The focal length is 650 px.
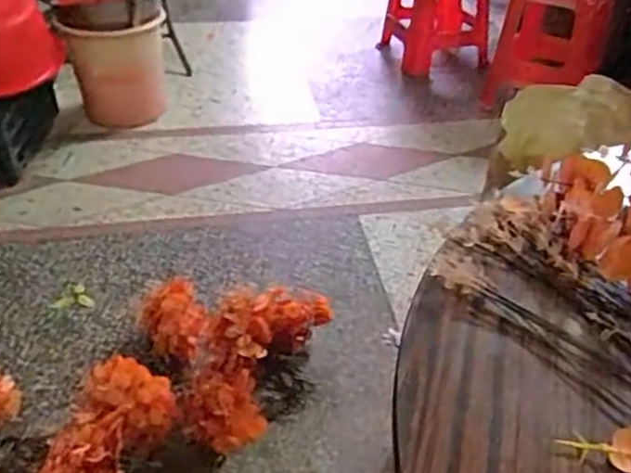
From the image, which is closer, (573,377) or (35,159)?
(573,377)

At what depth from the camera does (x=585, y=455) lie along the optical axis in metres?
0.367

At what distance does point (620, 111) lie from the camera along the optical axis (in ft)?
3.115

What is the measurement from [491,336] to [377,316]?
1036mm

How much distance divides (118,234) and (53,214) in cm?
22.3

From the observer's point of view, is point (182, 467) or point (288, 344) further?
point (288, 344)

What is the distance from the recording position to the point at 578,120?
3.220ft

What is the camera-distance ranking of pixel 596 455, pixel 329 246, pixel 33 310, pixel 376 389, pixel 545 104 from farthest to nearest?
pixel 329 246 > pixel 33 310 > pixel 376 389 > pixel 545 104 > pixel 596 455

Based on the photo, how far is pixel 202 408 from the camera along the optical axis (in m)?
1.166

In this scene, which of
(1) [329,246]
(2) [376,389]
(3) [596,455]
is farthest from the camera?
(1) [329,246]

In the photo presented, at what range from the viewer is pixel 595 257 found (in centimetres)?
49.1

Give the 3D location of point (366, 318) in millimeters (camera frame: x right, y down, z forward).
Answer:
(115, 186, 1463)

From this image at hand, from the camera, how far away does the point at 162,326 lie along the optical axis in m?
1.313

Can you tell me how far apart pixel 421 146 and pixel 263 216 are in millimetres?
639

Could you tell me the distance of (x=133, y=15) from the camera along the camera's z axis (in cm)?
199.9

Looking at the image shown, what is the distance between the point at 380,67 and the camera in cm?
262.5

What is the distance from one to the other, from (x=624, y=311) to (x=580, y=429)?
0.121m

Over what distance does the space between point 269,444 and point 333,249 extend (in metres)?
0.593

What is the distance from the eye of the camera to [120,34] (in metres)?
2.030

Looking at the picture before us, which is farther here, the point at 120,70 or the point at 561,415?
the point at 120,70

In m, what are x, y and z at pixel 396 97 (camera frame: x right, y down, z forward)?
(0.306, -0.523, 2.422)

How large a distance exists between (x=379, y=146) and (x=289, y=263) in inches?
26.66

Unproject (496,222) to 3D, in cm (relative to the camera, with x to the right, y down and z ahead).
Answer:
(15.7, -1.2, 55.1)
